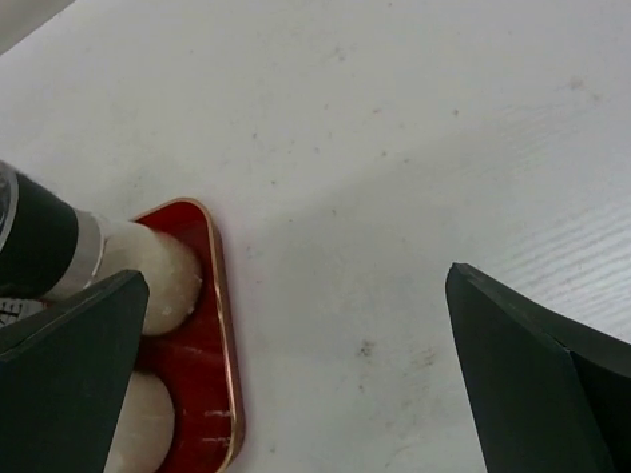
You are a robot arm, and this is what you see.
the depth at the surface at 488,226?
26.2 cm

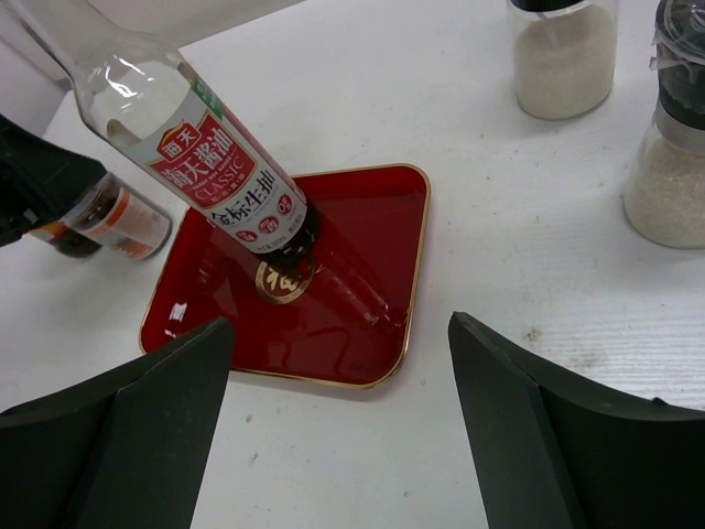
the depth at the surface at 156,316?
37.1 cm

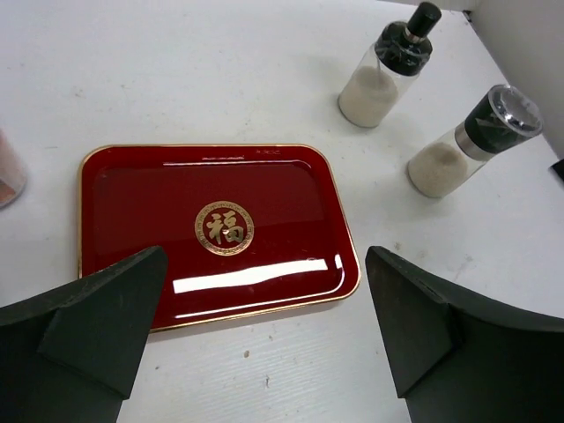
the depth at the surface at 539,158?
53.1 cm

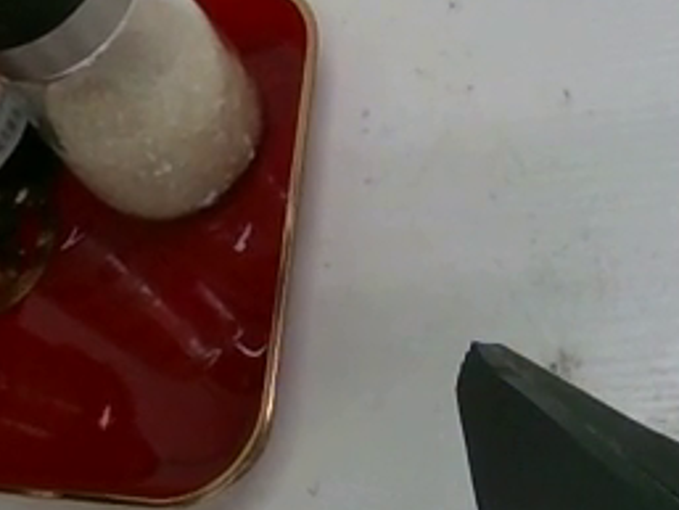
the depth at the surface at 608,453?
10.5 cm

